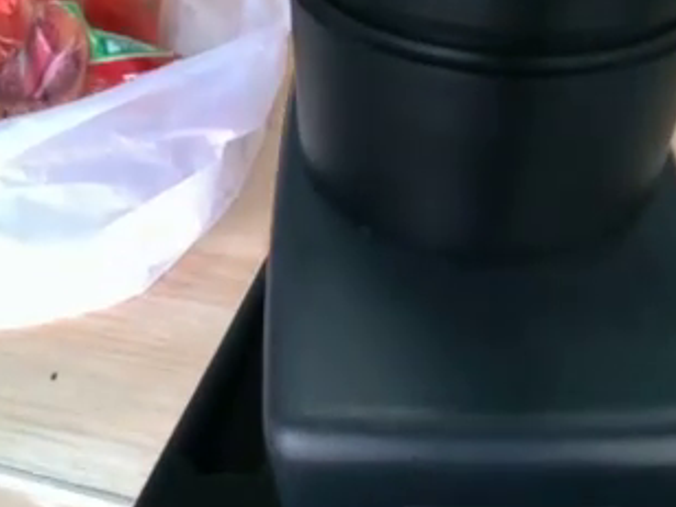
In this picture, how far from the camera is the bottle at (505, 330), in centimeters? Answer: I'd estimate 6.0 centimeters.
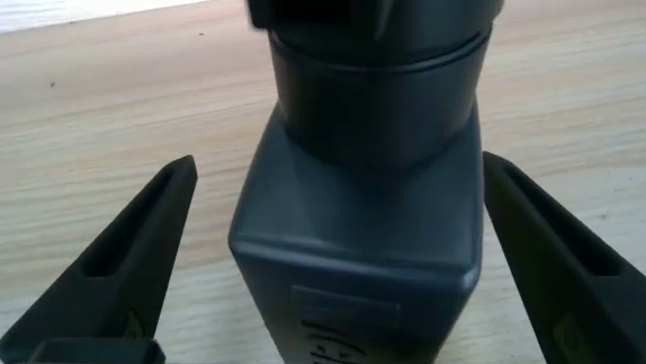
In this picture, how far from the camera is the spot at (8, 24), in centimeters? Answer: I'd estimate 31.0 centimeters.
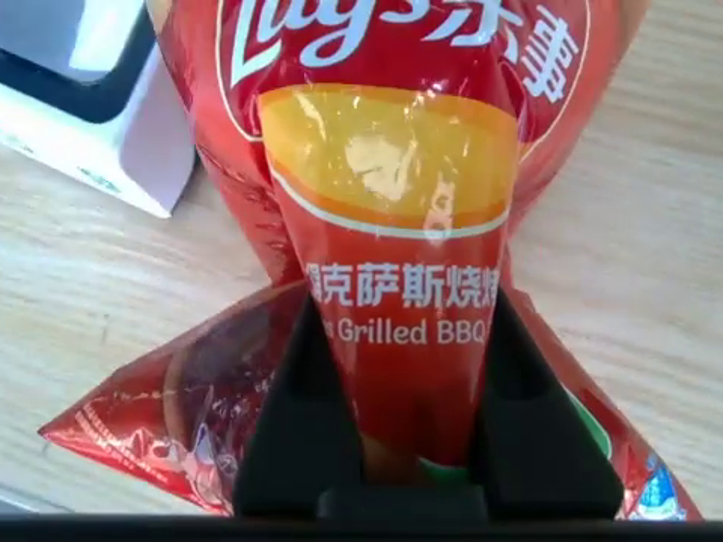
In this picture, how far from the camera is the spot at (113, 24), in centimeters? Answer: I'd estimate 15.9 centimeters.
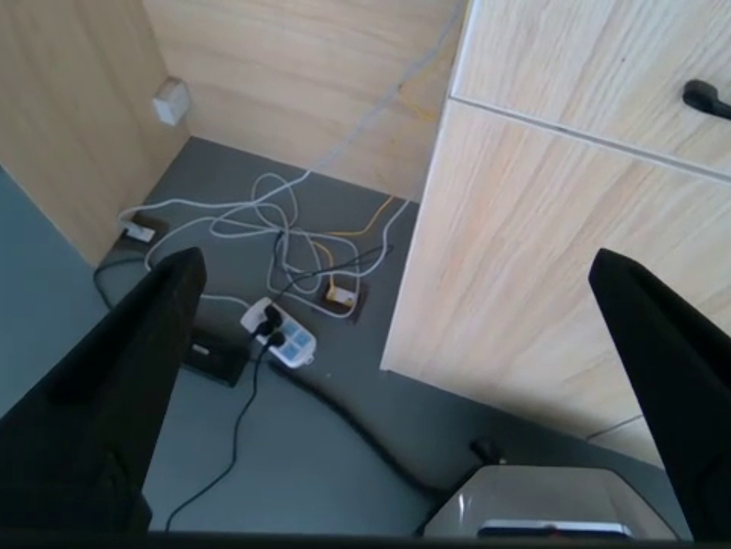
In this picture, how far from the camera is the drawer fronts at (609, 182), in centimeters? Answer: I'd estimate 44.3 centimeters.
